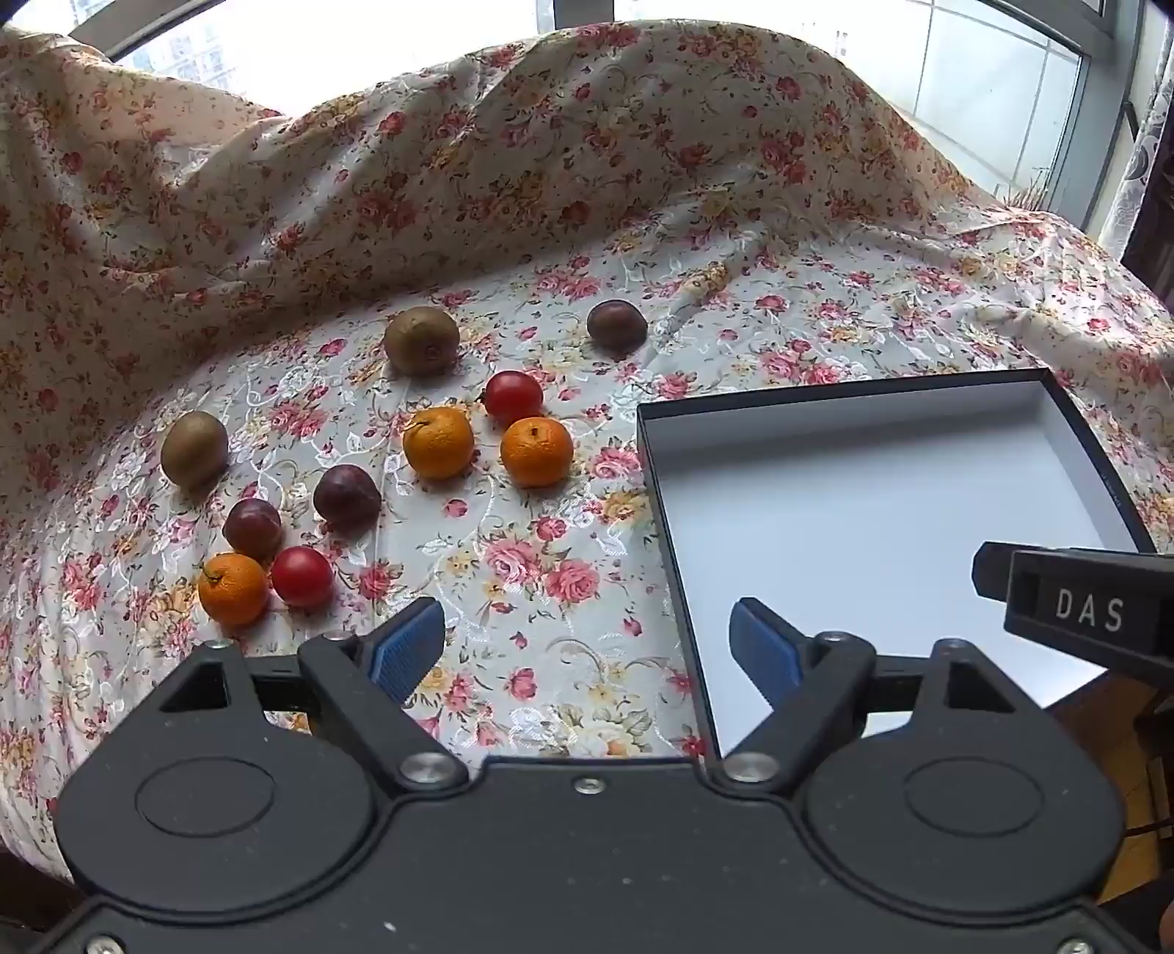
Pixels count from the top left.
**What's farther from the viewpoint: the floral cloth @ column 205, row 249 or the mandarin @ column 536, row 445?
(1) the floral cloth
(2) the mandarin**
1

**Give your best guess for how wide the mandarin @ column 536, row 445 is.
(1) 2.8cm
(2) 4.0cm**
2

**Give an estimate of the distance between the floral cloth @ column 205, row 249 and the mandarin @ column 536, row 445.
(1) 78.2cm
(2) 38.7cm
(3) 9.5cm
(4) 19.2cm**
2

